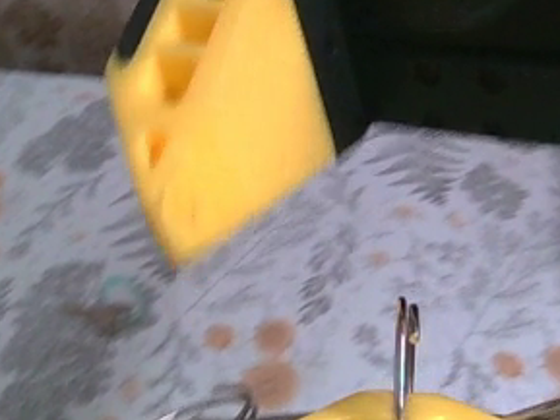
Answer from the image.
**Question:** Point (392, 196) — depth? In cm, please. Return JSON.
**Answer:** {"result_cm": 64.9}

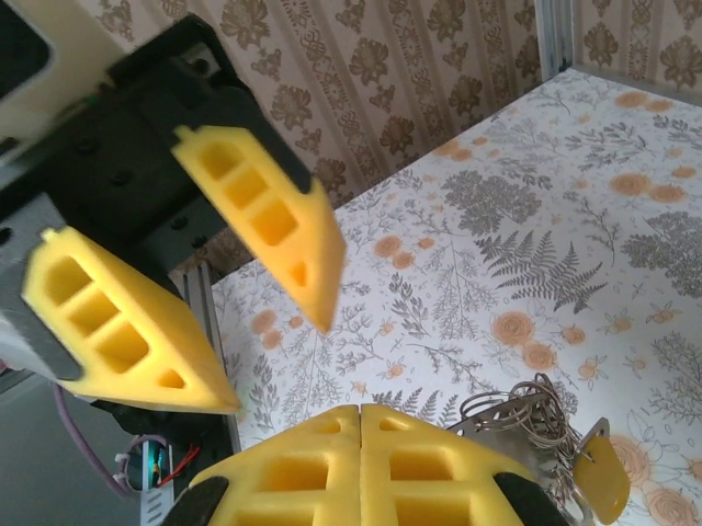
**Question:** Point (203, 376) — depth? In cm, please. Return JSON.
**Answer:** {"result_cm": 10.8}

